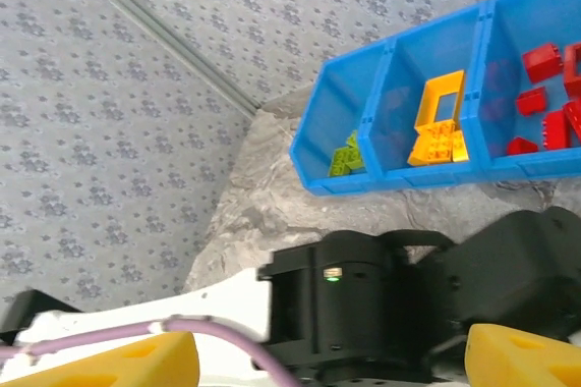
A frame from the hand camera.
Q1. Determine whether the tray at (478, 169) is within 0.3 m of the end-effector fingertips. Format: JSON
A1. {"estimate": false}

